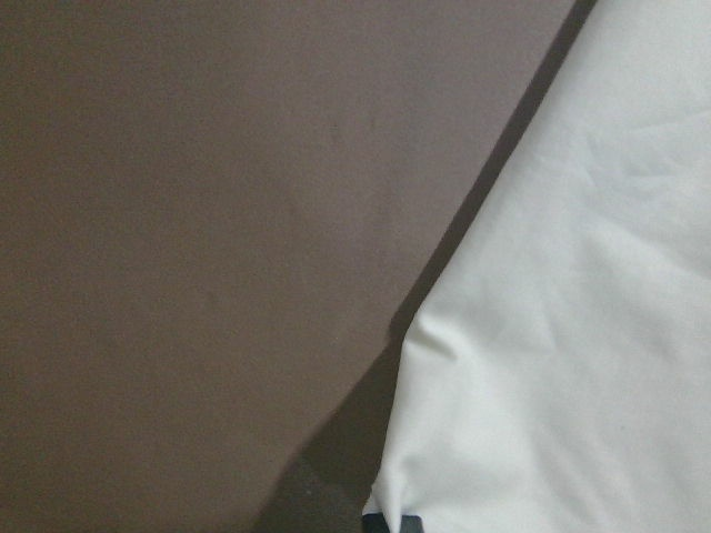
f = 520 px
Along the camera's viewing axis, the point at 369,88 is 6.7 inches out.
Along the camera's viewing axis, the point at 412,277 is 6.9 inches out.
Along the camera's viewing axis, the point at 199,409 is 6.6 inches out.
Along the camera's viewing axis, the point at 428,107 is 6.9 inches out.
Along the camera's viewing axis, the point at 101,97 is 6.3 inches out.
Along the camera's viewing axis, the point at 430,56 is 6.8 inches out.
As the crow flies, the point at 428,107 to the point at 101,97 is 4.1 inches.
